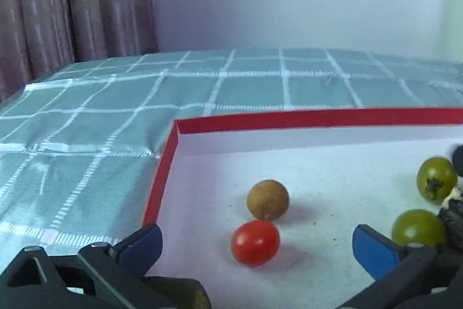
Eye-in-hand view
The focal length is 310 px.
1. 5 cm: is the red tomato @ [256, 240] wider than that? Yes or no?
no
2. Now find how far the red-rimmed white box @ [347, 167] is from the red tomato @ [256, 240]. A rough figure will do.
12 cm
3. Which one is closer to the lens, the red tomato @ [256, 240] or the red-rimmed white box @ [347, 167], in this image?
the red tomato
